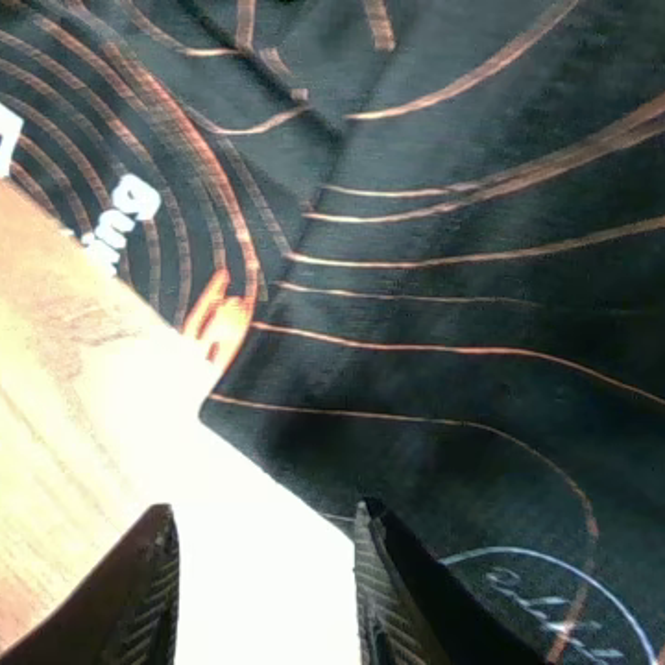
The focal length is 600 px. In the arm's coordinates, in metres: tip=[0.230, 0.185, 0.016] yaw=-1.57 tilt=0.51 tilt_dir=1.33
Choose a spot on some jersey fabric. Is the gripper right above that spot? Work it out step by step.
Jersey fabric: pixel (495, 241)
Spot straight below the gripper: (316, 485)
Offset right in the image ≈ 0.027 m
Offset up in the image ≈ 0.048 m
Image right, in the arm's axes = (cos(yaw), sin(yaw)) = (cos(-1.57), sin(-1.57)) = (0.001, -1.000)
Image up, in the arm's axes = (-sin(yaw), cos(yaw)) = (1.000, 0.001)
Move = offset right × image right + offset up × image up = 0.027 × (0.001, -1.000) + 0.048 × (1.000, 0.001) = (0.048, -0.027) m
New position = tip + move = (0.230, 0.185) + (0.048, -0.027) = (0.278, 0.158) m
Length of the move = √(0.048² + (-0.027)²) = 0.055 m
Lined up (within 0.02 m)? 0.055 ≥ 0.02, so no
